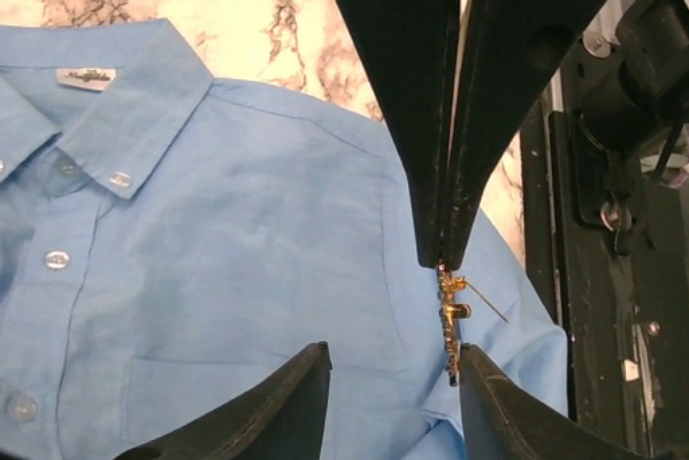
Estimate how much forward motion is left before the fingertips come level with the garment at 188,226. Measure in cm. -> About 15.4 cm along the axis.
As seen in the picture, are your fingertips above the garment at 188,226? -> No.
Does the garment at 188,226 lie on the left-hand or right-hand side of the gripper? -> Left, that's it.
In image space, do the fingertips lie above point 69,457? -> Yes.
